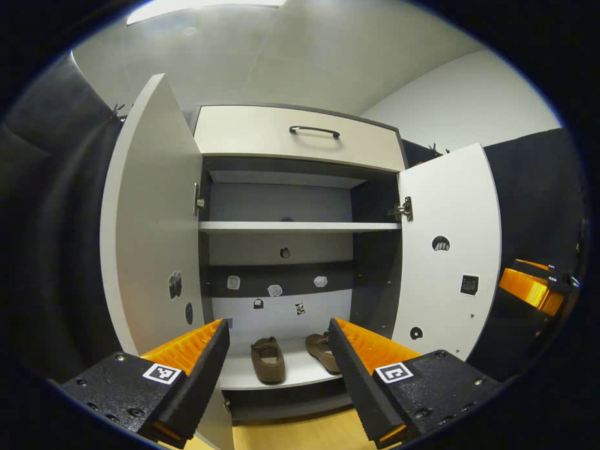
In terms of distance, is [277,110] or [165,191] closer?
[165,191]

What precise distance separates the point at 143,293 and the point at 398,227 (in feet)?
1.73

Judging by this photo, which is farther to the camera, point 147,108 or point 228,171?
point 228,171

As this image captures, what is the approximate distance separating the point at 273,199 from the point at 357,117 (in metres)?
0.38

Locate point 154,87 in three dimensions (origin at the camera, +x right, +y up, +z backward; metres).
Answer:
(-0.125, 0.142, -0.112)

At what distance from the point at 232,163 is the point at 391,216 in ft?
1.42

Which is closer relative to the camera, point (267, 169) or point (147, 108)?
point (147, 108)

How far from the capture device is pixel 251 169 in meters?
0.45

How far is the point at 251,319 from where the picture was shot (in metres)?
0.60

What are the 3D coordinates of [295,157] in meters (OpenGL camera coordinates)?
(-0.008, 0.156, -0.405)

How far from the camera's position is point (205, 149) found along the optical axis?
0.36 m

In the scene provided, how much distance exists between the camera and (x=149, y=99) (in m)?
0.11

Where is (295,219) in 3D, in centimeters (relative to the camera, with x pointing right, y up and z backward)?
(-1.5, 2.1, -66.6)

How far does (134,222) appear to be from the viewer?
124 millimetres

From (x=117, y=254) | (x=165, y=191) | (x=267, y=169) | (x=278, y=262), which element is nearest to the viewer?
(x=117, y=254)

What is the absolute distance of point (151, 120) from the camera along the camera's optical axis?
129mm

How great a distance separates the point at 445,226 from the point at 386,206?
0.681 ft

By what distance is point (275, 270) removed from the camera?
2.086 ft

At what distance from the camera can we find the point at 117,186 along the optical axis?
0.10 metres

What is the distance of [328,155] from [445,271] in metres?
0.38

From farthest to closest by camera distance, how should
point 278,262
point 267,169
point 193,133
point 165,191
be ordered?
point 278,262 > point 267,169 > point 193,133 > point 165,191

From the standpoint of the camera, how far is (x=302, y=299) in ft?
2.15

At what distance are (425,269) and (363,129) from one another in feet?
1.34
